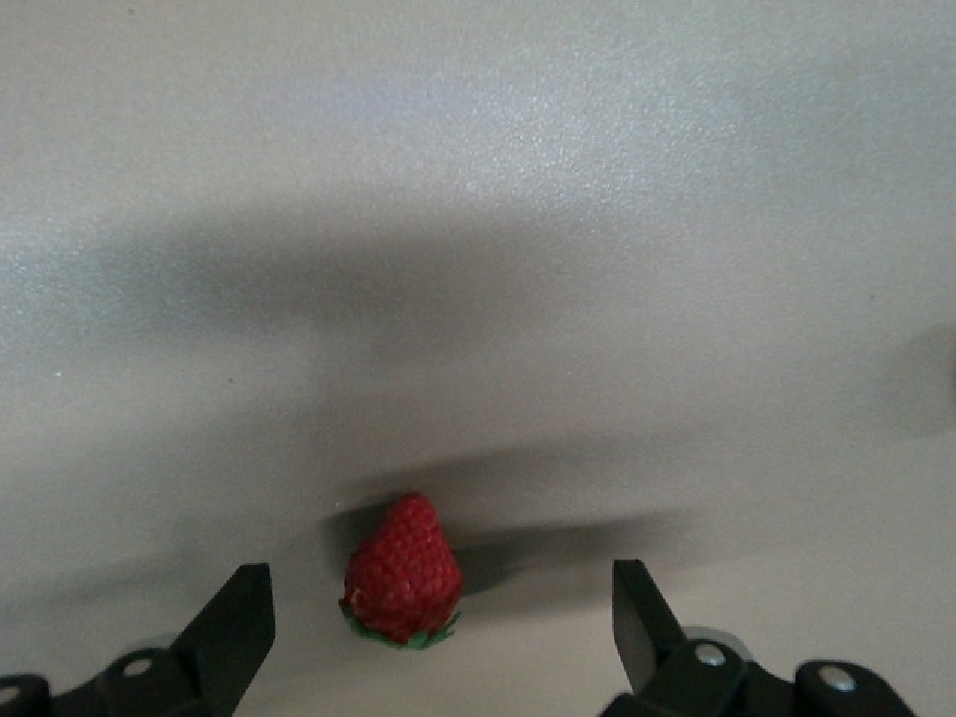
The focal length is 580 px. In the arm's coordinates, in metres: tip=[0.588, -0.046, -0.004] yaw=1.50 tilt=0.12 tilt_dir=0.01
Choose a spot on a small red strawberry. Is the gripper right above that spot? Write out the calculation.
Small red strawberry: pixel (404, 575)
Going straight down, the gripper lands at: (443, 571)
Error right in the image ≈ -0.009 m
Error up in the image ≈ 0.010 m
Image right, in the arm's axes = (cos(yaw), sin(yaw)) = (cos(1.50), sin(1.50)) = (0.071, 0.997)
Image up, in the arm's axes = (-sin(yaw), cos(yaw)) = (-0.997, 0.071)
Move = error right * image right + error up * image up = -0.009 * (0.071, 0.997) + 0.010 * (-0.997, 0.071) = (-0.011, -0.008) m
Goal = tip + move = (0.588, -0.046) + (-0.011, -0.008) = (0.577, -0.054) m
Length of the move = sqrt((-0.011)^2 + (-0.008)^2) = 0.014 m
Lined up (within 0.02 m)? 0.014 < 0.02, so yes
